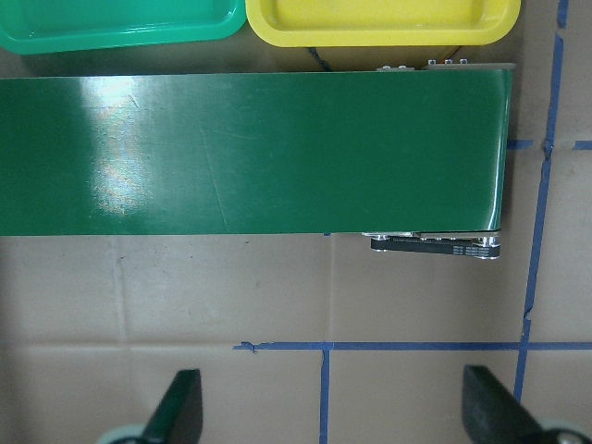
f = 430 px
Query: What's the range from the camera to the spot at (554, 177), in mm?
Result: ~470 millimeters
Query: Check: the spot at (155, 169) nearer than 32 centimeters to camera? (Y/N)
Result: N
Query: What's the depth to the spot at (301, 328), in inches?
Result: ~20.2 inches
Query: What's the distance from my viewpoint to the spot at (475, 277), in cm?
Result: ~49.5 centimeters
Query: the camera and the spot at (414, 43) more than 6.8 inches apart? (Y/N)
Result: Y
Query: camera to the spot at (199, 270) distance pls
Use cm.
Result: ~49.8 centimeters
